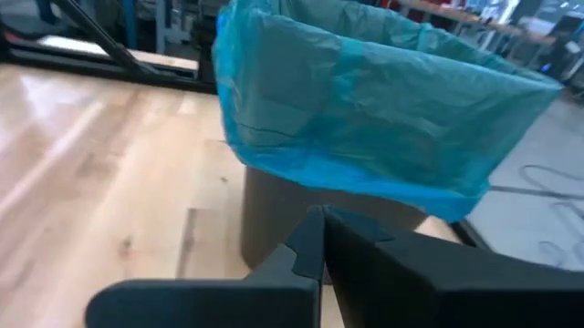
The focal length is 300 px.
(1) Distance from the point at (x=348, y=252) to the teal bag at pixel (x=365, y=109)? I need it in inches. Round it.
Solution: 4 inches
(2) I'd like the distance from the camera to the point at (x=141, y=35). I need it in inches. Round it.
Solution: 94 inches
(3) Can you tell me which is farther away, the point at (x=128, y=117) or the teal bag at pixel (x=365, y=109)?
Solution: the point at (x=128, y=117)
(4) I'm checking: the point at (x=95, y=281) further than 5 inches from the camera?
Solution: yes
(5) How far away from the viewer does the point at (x=348, y=252) sit? I need it in inches. Round it.
Solution: 3 inches
(6) Compare the point at (x=211, y=245) with the point at (x=512, y=178): which one is closer to the camera?
Solution: the point at (x=211, y=245)
